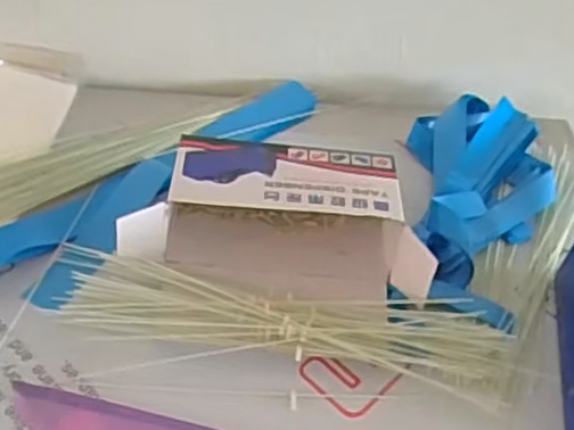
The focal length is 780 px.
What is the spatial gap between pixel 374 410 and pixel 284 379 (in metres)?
0.08

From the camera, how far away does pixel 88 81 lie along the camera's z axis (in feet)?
2.96

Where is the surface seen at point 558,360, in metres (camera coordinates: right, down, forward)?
(0.240, 0.128, 0.691)

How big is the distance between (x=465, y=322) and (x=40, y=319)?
368mm

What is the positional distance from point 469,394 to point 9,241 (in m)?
0.43

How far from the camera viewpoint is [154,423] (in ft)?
2.00

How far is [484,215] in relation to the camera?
791 mm

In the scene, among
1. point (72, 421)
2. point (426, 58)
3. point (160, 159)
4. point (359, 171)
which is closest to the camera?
point (72, 421)

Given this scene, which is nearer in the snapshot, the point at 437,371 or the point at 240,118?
the point at 437,371

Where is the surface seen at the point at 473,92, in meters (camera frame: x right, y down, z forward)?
(0.223, -0.147, 0.937)

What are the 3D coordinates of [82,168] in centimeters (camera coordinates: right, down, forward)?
(-21.2, -4.8, 80.2)

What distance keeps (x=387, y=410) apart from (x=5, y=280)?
1.151ft

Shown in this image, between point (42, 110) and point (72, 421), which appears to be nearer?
point (72, 421)

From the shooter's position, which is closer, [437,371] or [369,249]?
[437,371]

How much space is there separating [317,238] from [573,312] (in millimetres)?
245

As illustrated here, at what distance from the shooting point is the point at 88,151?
2.688 feet

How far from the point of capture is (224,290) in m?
0.67

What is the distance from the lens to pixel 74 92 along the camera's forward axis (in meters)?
0.87

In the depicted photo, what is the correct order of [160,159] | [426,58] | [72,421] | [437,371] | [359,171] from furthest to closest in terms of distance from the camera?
[426,58] → [160,159] → [359,171] → [437,371] → [72,421]

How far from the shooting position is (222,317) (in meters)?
0.67

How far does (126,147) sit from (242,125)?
13.1 centimetres

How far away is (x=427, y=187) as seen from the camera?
0.82 metres

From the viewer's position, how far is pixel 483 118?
0.90 metres
